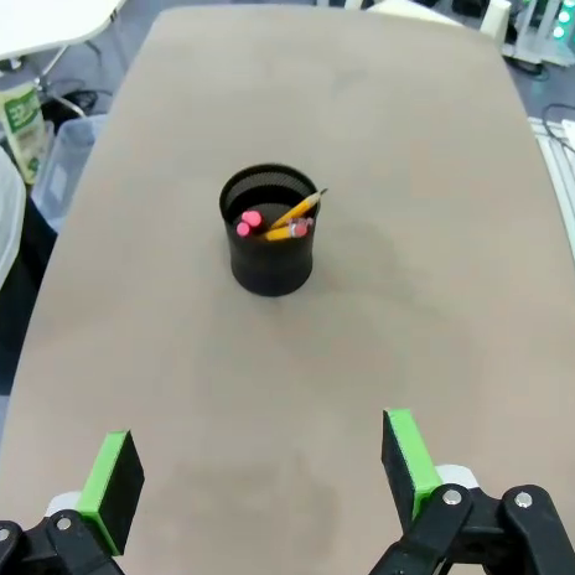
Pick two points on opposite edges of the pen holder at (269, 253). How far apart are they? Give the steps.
Physical size ≈ 12.0 cm
Edge pixels: (269, 164), (269, 294)
Apparent size = 294 − 164 = 130 px
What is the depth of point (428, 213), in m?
0.47
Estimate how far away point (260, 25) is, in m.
0.64
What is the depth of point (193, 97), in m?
0.56
